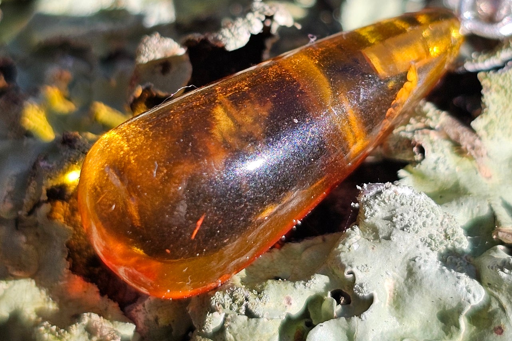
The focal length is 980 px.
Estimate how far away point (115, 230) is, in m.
0.054
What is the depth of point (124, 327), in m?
0.058
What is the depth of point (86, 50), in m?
0.069
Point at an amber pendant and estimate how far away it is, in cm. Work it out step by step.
Pixel: (251, 154)
Edges: (97, 249), (457, 22)
Apparent span = sqrt((457 - 97)**2 + (249 - 22)**2) = 426 px
Actual span ~ 2.4 cm
Depth = focal length * actual span / apparent span = 980 * 2.4 / 426 = 5.5 cm
